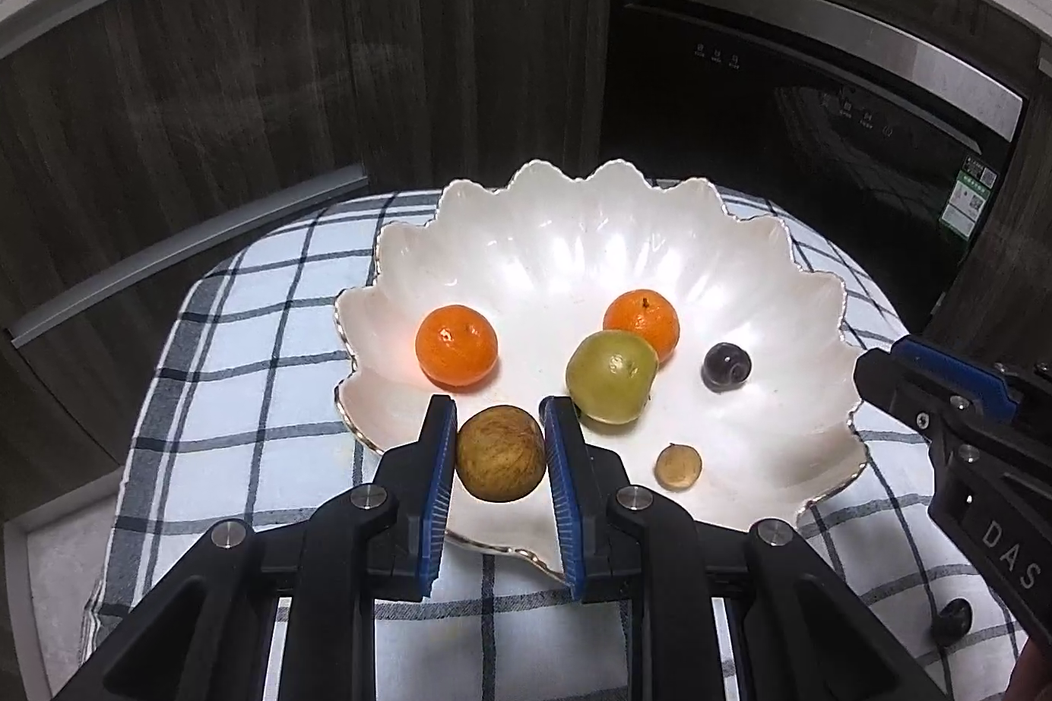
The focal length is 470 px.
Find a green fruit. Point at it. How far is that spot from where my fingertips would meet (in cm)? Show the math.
Where the fingertips would meet: pixel (496, 415), depth ≈ 13.1 cm
Green fruit: pixel (610, 376), depth ≈ 21.6 cm
Forward = object depth - fingertip depth = 21.6 - 13.1 = 8.5 cm
Right of the fingertips ≈ 5.4 cm
Down from the fingertips ≈ 0.5 cm
Straight-line distance = √(forward² + right² + down²) = √(8.5² + 5.4² + 0.5²) = 10.1 cm
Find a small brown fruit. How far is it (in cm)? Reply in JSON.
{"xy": [678, 467], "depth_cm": 20.1}
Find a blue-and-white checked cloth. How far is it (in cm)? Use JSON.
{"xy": [263, 383], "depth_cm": 26.5}
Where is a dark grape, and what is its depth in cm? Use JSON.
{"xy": [727, 365], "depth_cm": 24.3}
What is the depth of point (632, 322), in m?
0.254
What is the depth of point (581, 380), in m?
0.222
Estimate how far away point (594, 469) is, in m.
0.087
